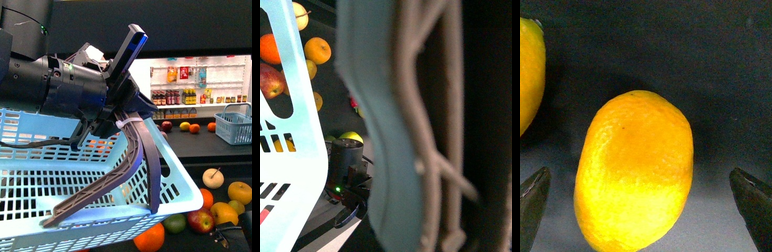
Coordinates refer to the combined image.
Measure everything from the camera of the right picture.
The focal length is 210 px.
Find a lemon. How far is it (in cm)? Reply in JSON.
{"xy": [634, 170], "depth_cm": 8.3}
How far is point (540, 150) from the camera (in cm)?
13.2
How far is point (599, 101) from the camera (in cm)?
13.5
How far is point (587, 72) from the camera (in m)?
0.136
